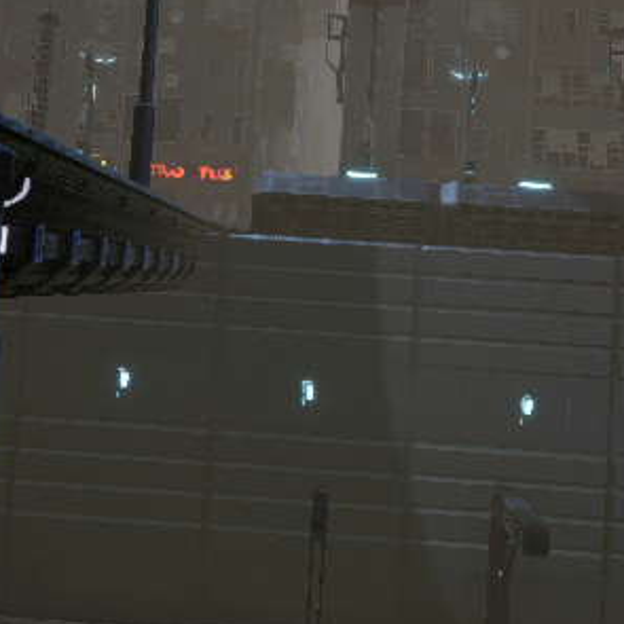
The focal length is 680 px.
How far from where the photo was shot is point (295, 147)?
61.8 metres

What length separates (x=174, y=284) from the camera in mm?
19998

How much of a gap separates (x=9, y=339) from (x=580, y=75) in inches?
1096

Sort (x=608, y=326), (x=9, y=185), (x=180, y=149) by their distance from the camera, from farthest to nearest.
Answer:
(x=180, y=149) > (x=608, y=326) > (x=9, y=185)

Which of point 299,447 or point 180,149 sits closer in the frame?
point 299,447

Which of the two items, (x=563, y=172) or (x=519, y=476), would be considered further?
(x=563, y=172)

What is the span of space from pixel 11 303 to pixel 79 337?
93.0 inches

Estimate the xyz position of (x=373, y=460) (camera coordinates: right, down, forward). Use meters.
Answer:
(1.86, 4.33, 20.86)

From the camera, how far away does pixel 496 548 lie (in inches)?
789

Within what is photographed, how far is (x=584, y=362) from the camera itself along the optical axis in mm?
20506

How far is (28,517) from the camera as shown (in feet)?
69.9

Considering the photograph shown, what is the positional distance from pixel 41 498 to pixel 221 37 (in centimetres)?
2189

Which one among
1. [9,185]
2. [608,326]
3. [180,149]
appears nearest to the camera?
[9,185]

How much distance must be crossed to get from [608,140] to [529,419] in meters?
17.1

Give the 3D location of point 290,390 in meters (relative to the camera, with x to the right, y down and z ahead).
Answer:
(-0.63, 2.28, 21.07)

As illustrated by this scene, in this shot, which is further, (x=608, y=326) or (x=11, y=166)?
(x=608, y=326)

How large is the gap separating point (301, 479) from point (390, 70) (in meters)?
14.8

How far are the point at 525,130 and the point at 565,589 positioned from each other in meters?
19.8

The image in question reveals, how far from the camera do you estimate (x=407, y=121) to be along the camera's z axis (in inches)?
1183

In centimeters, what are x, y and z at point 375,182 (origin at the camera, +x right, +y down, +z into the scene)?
(206, -424, 2150)

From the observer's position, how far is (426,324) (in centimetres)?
2062

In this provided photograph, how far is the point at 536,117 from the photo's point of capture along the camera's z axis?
1226 inches

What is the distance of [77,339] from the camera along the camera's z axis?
2102 centimetres
